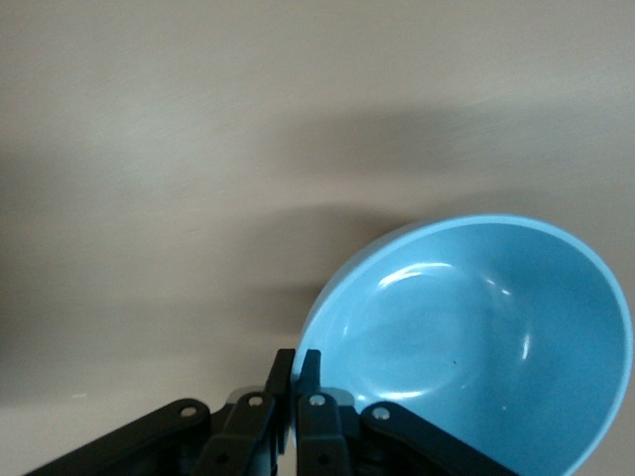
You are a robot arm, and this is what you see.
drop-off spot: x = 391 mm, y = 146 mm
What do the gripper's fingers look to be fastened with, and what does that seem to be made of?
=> Screws, seemingly metal
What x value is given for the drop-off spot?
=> The x value given for the drop-off spot is 391 mm.
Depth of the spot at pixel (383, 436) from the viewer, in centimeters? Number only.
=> 10.3
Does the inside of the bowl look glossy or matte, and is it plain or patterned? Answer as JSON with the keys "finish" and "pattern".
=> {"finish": "glossy", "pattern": "plain"}
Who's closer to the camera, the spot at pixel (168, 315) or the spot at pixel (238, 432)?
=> spot at pixel (238, 432)
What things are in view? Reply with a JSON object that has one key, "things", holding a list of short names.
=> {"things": ["blue bowl", "black gripper fingers", "pale surface"]}
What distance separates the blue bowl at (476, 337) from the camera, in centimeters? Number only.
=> 19.2
